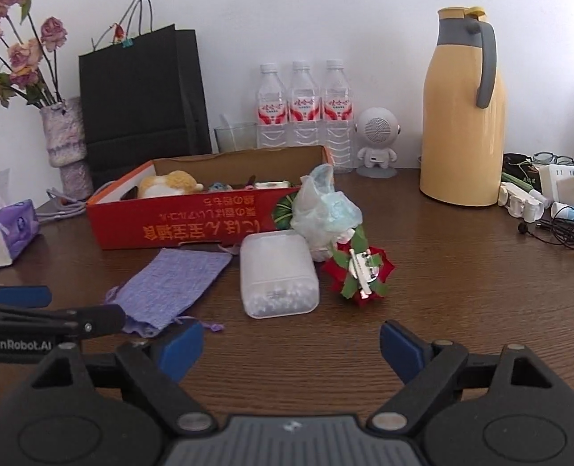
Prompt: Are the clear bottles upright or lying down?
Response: The clear bottles are standing upright.

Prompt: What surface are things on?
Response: They are on a dark brown tabletop.

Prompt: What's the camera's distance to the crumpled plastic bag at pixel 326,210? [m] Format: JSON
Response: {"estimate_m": 0.296}

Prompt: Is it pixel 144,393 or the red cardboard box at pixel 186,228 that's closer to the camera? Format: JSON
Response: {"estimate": "pixel 144,393"}

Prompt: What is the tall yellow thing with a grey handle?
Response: It is a jug, probably a thermal one for hot drinks.

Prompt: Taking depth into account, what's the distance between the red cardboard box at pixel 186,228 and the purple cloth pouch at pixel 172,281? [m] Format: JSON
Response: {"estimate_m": 0.083}

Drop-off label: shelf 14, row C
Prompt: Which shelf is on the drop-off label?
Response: Shelf 14

